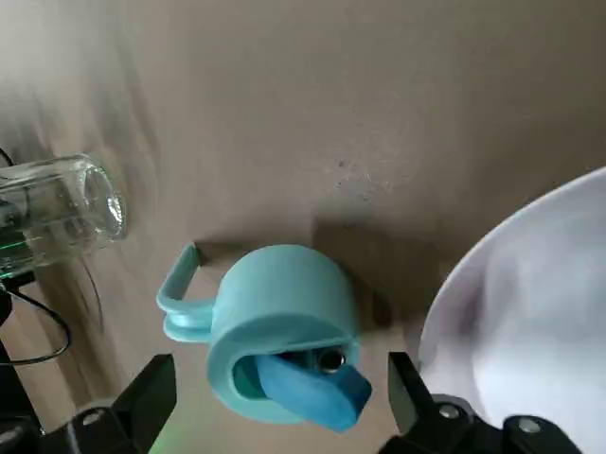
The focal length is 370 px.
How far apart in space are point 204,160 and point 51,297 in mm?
514

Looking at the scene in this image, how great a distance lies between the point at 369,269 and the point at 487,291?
53mm

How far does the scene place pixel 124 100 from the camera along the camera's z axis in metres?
0.254

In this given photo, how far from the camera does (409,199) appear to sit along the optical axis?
0.143 meters

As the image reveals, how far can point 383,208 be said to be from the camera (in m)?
0.152

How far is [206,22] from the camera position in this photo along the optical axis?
0.181 meters

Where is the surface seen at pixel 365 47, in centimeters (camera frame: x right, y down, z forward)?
(2.2, -6.7, 13.5)

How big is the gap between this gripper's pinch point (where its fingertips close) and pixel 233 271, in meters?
0.043

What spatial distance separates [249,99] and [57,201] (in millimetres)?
195

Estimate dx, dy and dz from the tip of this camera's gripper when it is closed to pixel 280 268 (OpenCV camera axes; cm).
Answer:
(-0.1, -3.9, -0.6)

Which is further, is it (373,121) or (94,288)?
(94,288)

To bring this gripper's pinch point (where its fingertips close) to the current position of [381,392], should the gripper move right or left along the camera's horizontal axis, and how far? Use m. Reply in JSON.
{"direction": "right", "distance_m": 0.048}

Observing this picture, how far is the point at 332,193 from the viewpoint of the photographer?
0.543 ft

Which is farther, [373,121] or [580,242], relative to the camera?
[373,121]

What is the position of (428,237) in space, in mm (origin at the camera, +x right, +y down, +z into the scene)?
(49, 4, 143)

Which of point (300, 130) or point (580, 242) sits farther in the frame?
point (300, 130)

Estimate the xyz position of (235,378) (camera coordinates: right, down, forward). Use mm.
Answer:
(-25, 56, 135)

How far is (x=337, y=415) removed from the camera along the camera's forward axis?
0.377 ft

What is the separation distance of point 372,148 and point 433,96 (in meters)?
0.030

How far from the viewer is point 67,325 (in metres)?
0.562

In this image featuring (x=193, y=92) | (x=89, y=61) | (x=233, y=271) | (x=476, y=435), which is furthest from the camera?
(x=89, y=61)

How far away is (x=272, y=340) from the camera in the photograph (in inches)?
5.01

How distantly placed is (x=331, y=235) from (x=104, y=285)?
33.0 cm

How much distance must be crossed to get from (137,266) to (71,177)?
0.091m

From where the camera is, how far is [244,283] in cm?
14.8

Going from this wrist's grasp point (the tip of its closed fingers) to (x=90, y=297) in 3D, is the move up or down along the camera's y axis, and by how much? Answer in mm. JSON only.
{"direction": "down", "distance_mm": 30}

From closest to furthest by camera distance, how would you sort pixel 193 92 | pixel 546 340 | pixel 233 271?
pixel 546 340 < pixel 233 271 < pixel 193 92
